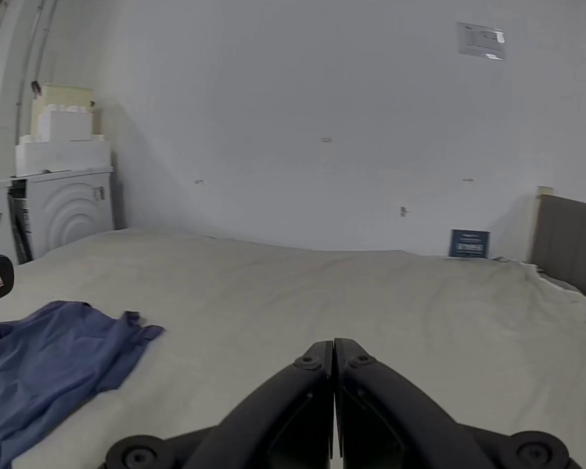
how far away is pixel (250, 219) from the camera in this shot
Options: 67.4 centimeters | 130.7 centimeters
130.7 centimeters
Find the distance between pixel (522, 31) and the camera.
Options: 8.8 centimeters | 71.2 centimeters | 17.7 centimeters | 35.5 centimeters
71.2 centimeters
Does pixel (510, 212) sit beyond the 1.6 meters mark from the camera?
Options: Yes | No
No
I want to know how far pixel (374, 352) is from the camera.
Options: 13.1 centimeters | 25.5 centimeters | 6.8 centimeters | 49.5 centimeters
49.5 centimeters
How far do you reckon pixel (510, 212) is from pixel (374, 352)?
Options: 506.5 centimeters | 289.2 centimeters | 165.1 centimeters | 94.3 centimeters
94.3 centimeters
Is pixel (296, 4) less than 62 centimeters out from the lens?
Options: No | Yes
No
